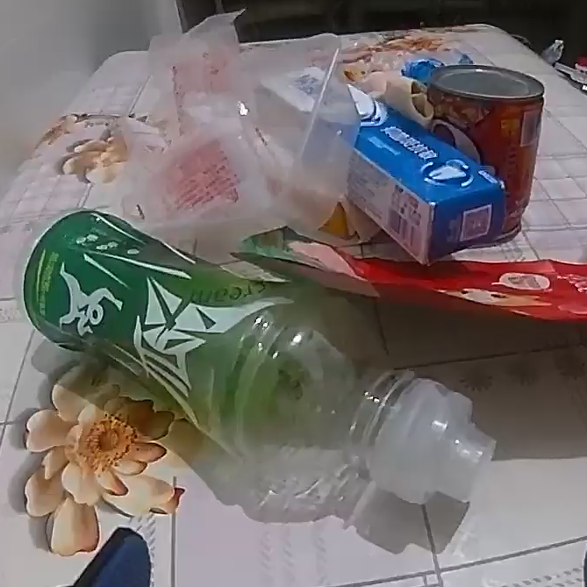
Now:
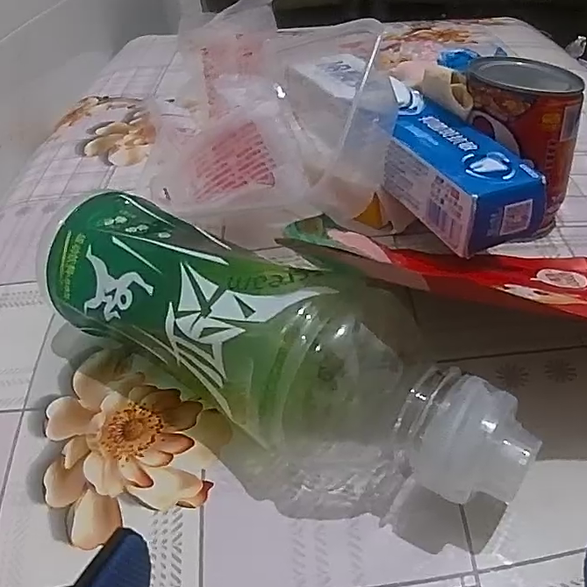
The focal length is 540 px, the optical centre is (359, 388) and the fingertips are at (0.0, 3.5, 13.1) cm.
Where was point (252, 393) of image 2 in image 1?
[213, 402]
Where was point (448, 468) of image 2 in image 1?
[403, 470]
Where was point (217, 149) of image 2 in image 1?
[185, 166]
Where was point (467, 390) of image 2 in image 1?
[418, 392]
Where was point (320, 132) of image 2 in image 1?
[286, 145]
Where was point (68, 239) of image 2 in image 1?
[43, 257]
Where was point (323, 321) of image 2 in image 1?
[279, 330]
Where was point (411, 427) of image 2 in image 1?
[364, 430]
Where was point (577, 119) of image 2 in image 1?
[538, 124]
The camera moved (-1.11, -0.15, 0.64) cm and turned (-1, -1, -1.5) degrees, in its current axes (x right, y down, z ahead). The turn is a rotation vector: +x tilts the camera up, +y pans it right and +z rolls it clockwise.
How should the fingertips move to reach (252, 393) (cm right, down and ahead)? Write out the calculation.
Same point in image 1: (213, 402)
Lens distortion: small
Without the rotation = (213, 402) rotated by (1, 1, 1.5) degrees = (223, 389)
Disparity in x = 223 - 252 = -29 px
Pixels from centre = 223 - 359 = -136 px
Depth = (focal length * move right - pixels from centre * move ahead) / disparity = (540 * (-1.11) - (-136) * 0.64) / (-29) = (-599.4 - (-87.04)) / (-29) = -512.36 / (-29) = 17.7 cm
Right of the camera = (x - centre x) * depth / focal length = (252 - 359) * 17.7 / 540 = -3.5 cm
Down from the camera = (y - centre y) * depth / focal length = (393 - 388) * 17.7 / 540 = 0.2 cm
From the fingertips = (right, down, depth) - fingertips = (-3.5, 0.2, 17.7) - (0.0, 3.5, 13.1) = (-3.5, -3.3, 4.6) cm
If I closed now, would that point be between the fingertips? no
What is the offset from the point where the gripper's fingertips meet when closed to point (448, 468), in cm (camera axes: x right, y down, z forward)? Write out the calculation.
Same point in image 1: (403, 470)
Lens distortion: small
Without the rotation = (403, 470) rotated by (1, 1, 1.5) degrees = (410, 462)
Disparity in x = 410 - 448 = -38 px
Pixels from centre = 410 - 359 = 51 px
Depth = (focal length * move right - pixels from centre * move ahead) / disparity = (540 * (-1.11) - 51 * 0.64) / (-38) = (-599.4 - 32.64) / (-38) = -632.04 / (-38) = 16.6 cm
Right of the camera = (x - centre x) * depth / focal length = (448 - 359) * 16.6 / 540 = 2.7 cm
Down from the camera = (y - centre y) * depth / focal length = (468 - 388) * 16.6 / 540 = 2.5 cm
From the fingertips = (right, down, depth) - fingertips = (2.7, 2.5, 16.6) - (0.0, 3.5, 13.1) = (2.7, -1.0, 3.5) cm
If I closed now, would that point be between the fingertips? no
